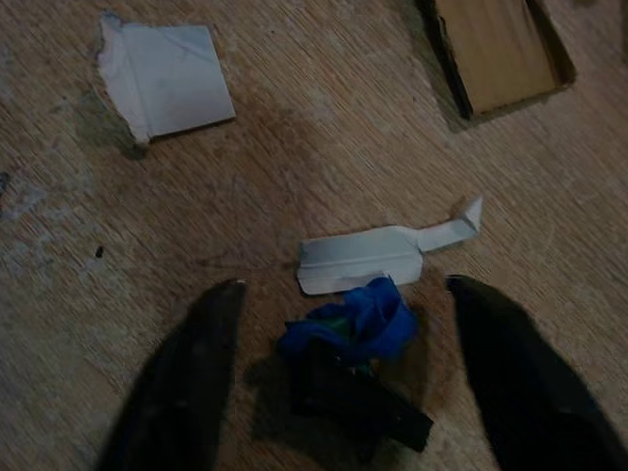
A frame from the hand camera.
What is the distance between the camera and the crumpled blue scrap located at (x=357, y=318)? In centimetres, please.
10.4 centimetres

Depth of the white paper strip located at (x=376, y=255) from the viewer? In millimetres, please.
120 millimetres

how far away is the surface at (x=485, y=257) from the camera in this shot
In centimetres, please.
12.8 centimetres

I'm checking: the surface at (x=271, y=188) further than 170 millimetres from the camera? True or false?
false

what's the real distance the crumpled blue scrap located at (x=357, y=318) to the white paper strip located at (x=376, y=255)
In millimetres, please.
23 millimetres

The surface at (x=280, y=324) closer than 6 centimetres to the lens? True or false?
false

